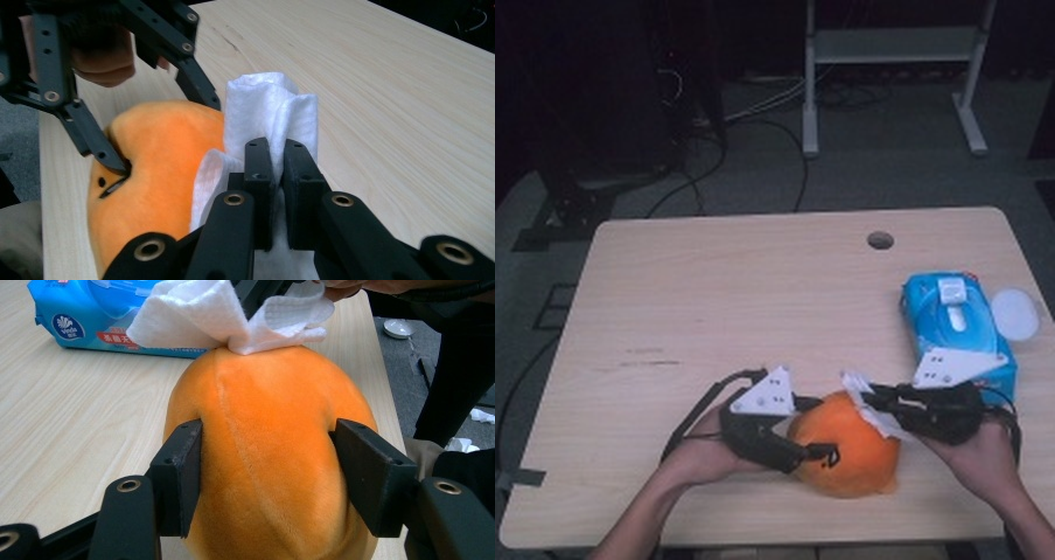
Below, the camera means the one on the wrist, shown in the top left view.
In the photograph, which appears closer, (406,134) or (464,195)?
(464,195)

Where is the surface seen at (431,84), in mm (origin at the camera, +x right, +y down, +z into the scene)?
(241, -73, 327)

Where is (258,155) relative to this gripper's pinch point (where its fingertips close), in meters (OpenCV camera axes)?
(-0.005, -0.003, -0.023)

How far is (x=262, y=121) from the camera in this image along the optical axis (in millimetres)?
114

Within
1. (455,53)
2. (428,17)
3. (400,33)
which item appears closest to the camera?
(455,53)

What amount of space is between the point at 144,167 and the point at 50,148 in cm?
19.3

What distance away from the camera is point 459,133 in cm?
26.9

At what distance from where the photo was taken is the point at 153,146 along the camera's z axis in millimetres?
128

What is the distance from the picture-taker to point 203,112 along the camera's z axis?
130 millimetres

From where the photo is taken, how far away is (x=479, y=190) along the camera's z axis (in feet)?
0.727

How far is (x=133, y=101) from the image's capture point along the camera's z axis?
0.301 metres

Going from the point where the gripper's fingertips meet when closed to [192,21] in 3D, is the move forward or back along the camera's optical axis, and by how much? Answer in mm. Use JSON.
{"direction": "forward", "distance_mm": 42}

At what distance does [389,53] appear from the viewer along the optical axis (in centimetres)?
37.9

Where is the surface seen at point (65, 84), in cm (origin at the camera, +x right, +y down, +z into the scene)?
(-8.9, -2.8, 12.3)

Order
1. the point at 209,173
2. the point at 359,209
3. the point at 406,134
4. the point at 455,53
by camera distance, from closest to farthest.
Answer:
the point at 359,209
the point at 209,173
the point at 406,134
the point at 455,53

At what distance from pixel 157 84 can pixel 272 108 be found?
10.02 inches

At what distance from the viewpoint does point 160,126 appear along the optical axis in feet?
0.429

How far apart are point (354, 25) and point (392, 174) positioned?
0.320 meters

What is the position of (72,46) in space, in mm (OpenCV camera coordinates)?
(-114, -62, 165)

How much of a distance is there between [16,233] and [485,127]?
0.522 metres

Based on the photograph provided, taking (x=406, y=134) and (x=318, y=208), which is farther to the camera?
(x=406, y=134)

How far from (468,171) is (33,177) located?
134.9cm

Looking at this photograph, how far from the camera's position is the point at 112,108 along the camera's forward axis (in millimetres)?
292

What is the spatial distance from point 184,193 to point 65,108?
7.4 cm

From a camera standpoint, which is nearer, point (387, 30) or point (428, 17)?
point (387, 30)

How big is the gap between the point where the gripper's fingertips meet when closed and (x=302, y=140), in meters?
0.019

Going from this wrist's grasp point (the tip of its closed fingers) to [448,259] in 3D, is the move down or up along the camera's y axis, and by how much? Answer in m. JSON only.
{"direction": "down", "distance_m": 0.016}
